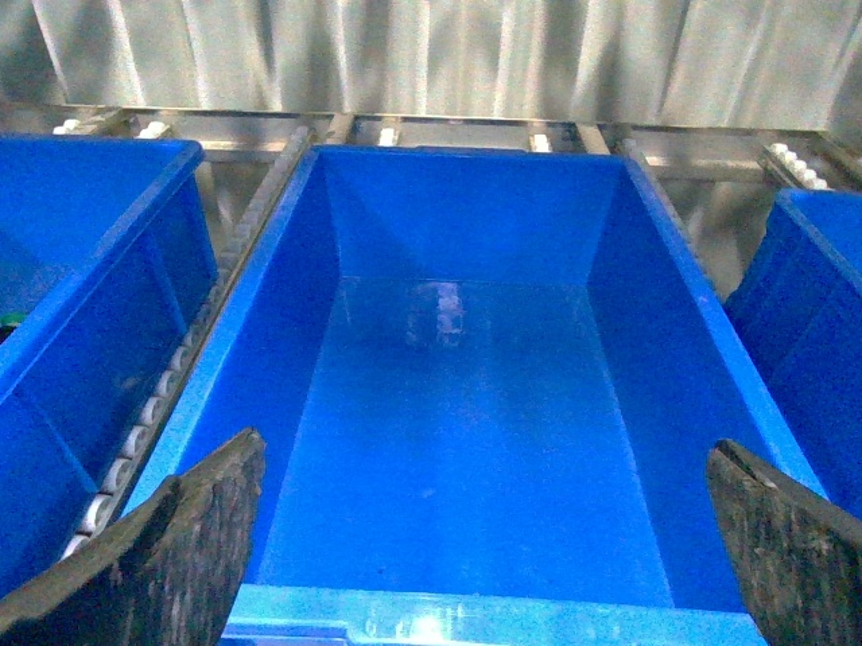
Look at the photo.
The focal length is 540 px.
Counting only the direction the gripper points, the blue box seen at (109, 263) is ahead of the jaw tips by 12 inches.
With respect to the gripper tips, the lateral displacement of the blue box seen at (109, 263) is 10 inches to the left.
